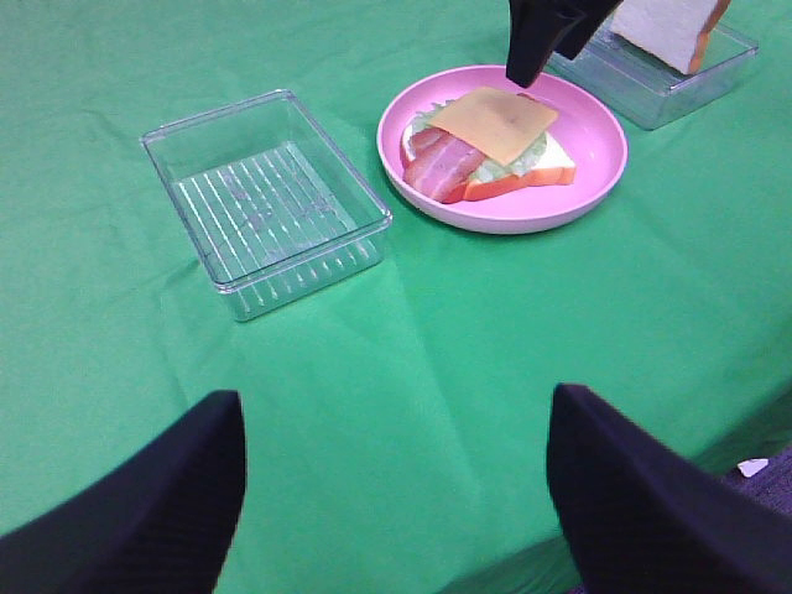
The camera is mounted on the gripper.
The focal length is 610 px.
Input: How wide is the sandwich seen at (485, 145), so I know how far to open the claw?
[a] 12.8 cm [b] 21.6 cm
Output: [a]
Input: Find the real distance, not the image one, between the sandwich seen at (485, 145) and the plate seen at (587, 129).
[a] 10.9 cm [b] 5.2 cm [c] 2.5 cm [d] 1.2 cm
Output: [a]
